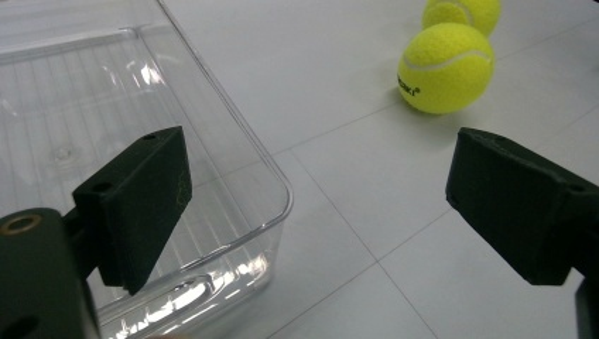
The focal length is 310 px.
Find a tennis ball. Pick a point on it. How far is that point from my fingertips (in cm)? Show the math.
Where the fingertips would meet: pixel (312, 156), depth ≈ 10.8 cm
Tennis ball: pixel (448, 60), depth ≈ 20.5 cm
Ahead = object depth - fingertip depth = 20.5 - 10.8 = 9.7 cm
Right of the fingertips ≈ 9.5 cm
Down from the fingertips ≈ -6.9 cm
Total distance = √(ahead² + right² + down²) = √(9.7² + 9.5² + (-6.9)²) = 15.2 cm
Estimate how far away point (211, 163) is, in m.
0.192
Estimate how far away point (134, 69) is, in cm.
23.7
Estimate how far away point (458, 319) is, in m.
0.155
